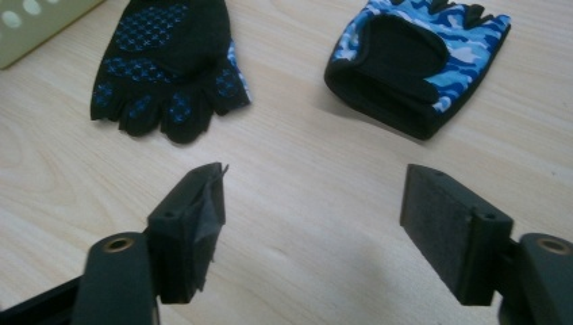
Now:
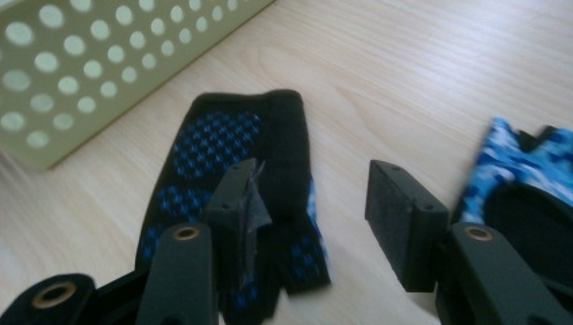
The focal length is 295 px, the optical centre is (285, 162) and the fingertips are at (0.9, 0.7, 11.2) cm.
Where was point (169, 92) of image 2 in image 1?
[109, 7]
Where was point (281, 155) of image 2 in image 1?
[204, 24]
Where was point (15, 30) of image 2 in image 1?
out of view
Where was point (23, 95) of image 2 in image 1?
out of view
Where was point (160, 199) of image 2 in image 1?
[106, 66]
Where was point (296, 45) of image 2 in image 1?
out of view
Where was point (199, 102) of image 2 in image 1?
[134, 1]
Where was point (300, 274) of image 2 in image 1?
[223, 94]
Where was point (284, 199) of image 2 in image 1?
[207, 50]
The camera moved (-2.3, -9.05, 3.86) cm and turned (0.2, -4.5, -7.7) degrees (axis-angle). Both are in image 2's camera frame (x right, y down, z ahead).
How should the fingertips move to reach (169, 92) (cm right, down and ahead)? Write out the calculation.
Match in image 1: (109, 7)
Lens distortion: small
Without the rotation = (109, 7) rotated by (-0.2, 4.5, 7.7) degrees = (160, -5)
Parallax in y = -5 - 92 = -97 px
Pixels from centre = -5 - 162 = -167 px
Depth = (focal length * move down - pixels from centre * move ahead) / parallax = (295 * (-9.05) - (-167) * 3.86) / (-97) = (-2669.75 - (-644.62)) / (-97) = -2025.13 / (-97) = 20.9 cm
Right of the camera = (x - centre x) * depth / focal length = (169 - 285) * 20.9 / 295 = -8.2 cm
Down from the camera = (y - centre y) * depth / focal length = (92 - 162) * 20.9 / 295 = -5.0 cm
Offset = (right, down, depth) - fingertips = (-8.2, -5.0, 20.9) - (0.9, 0.7, 11.2) = (-9.1, -5.7, 9.7) cm
Between the fingers? no
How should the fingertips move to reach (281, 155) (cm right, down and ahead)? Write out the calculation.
Match in image 1: (204, 24)
Lens distortion: small
Without the rotation = (204, 24) rotated by (-0.2, 4.5, 7.7) degrees = (247, 20)
Parallax in y = 20 - 155 = -135 px
Pixels from centre = 20 - 162 = -142 px
Depth = (focal length * move down - pixels from centre * move ahead) / parallax = (295 * (-9.05) - (-142) * 3.86) / (-135) = (-2669.75 - (-548.12)) / (-135) = -2121.63 / (-135) = 15.7 cm
Right of the camera = (x - centre x) * depth / focal length = (281 - 285) * 15.7 / 295 = -0.2 cm
Down from the camera = (y - centre y) * depth / focal length = (155 - 162) * 15.7 / 295 = -0.4 cm
Offset = (right, down, depth) - fingertips = (-0.2, -0.4, 15.7) - (0.9, 0.7, 11.2) = (-1.1, -1.1, 4.5) cm
Between the fingers? no
